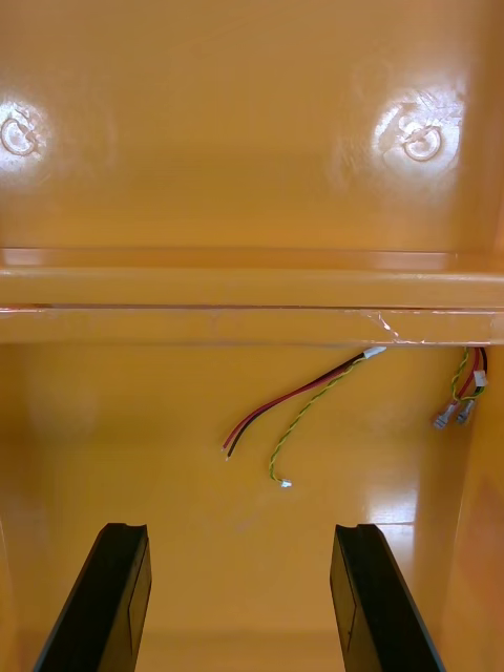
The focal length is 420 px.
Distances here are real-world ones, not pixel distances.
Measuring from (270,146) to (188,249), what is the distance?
68mm

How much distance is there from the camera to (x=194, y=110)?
20.8cm

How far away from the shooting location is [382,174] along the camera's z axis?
8.55 inches

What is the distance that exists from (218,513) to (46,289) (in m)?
0.179

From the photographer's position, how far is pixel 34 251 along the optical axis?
22.3 centimetres

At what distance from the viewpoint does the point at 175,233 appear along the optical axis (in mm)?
223

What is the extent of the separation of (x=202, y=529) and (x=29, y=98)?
0.876ft

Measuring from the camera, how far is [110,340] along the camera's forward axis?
6.79 inches

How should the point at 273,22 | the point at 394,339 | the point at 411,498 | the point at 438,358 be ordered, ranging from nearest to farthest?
the point at 394,339
the point at 273,22
the point at 438,358
the point at 411,498

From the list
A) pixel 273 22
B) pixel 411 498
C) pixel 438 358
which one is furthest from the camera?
pixel 411 498

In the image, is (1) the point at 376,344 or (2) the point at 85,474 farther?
(2) the point at 85,474

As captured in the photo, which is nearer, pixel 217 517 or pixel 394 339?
pixel 394 339

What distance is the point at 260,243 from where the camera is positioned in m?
0.225

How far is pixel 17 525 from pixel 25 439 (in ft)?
0.210

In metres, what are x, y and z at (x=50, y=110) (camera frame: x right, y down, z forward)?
(-0.097, -0.114, 0.208)

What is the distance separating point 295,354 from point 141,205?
0.388 feet

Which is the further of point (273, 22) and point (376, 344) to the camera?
point (273, 22)

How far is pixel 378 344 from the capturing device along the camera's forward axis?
6.82 inches

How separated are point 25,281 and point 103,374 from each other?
0.088 meters

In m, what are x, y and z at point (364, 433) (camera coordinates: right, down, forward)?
(0.075, 0.060, 0.254)

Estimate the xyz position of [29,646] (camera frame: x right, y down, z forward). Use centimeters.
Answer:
(-15.2, 22.2, 29.3)

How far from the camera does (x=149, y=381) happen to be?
24.4 centimetres

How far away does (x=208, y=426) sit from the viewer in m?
0.251
